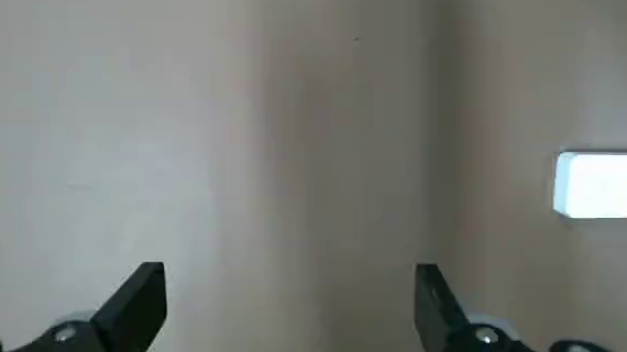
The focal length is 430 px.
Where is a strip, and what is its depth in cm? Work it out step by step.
Pixel: (611, 185)
Edge pixels: (608, 150), (608, 218)
Span in pixels = 218 - 150 = 68 px
Real span ~ 9.4 cm
Depth = focal length * real span / span in pixels = 430 * 9.4 / 68 = 59.4 cm
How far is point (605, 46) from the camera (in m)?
0.588
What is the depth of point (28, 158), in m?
0.477
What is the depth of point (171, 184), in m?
0.506
